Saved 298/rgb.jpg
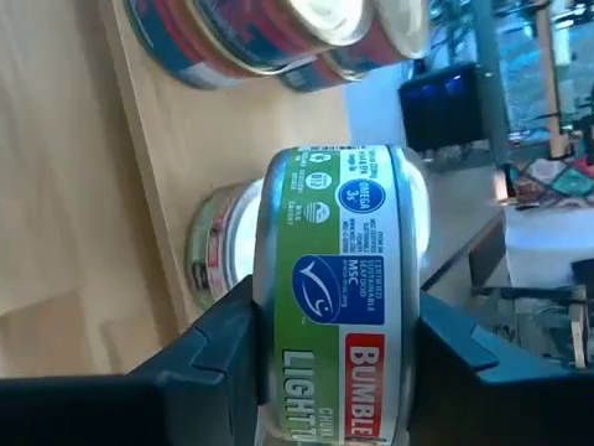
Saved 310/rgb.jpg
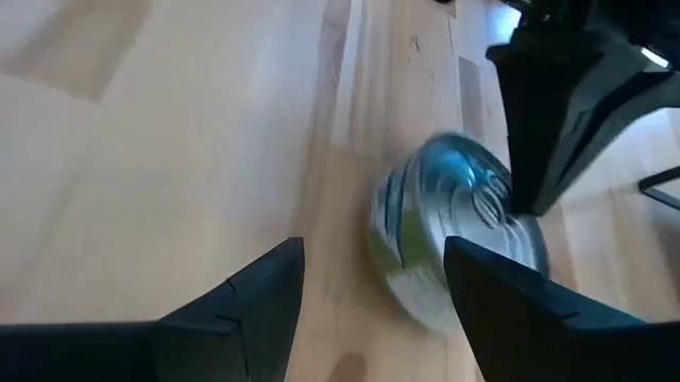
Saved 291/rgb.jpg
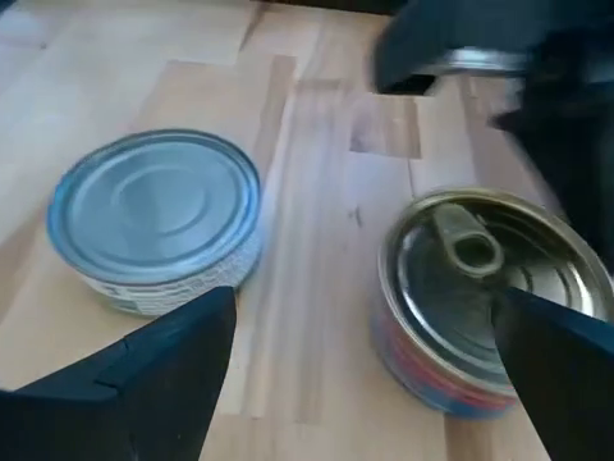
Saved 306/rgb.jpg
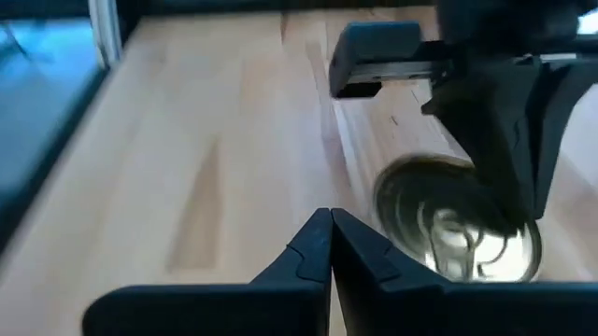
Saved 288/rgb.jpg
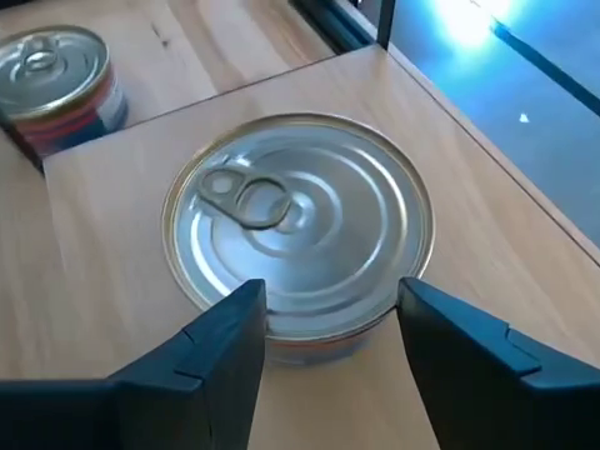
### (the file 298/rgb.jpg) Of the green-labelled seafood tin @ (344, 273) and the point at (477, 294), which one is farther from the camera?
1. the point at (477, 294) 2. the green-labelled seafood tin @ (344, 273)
1. the point at (477, 294)

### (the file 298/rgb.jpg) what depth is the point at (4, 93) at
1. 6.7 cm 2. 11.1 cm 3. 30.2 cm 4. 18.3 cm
4. 18.3 cm

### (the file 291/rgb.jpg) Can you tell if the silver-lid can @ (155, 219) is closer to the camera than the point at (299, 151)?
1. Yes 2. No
1. Yes

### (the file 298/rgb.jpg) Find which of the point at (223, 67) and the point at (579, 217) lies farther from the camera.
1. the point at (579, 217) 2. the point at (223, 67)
1. the point at (579, 217)

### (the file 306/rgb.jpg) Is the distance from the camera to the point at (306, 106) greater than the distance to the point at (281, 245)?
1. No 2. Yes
2. Yes

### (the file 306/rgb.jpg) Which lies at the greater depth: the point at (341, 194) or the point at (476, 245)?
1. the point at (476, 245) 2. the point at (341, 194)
2. the point at (341, 194)

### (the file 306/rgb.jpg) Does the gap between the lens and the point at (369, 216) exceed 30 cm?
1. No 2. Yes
1. No

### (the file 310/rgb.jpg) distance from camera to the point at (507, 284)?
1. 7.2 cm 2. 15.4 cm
1. 7.2 cm

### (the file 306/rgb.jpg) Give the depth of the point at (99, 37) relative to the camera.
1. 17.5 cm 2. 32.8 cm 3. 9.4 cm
2. 32.8 cm

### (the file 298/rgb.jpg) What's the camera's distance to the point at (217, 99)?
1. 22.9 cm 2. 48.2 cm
1. 22.9 cm

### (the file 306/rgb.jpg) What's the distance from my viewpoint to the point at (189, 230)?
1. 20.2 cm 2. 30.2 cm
1. 20.2 cm

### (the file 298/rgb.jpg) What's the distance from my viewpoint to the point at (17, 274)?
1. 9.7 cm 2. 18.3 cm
2. 18.3 cm

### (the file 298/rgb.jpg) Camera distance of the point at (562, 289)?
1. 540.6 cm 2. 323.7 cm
2. 323.7 cm

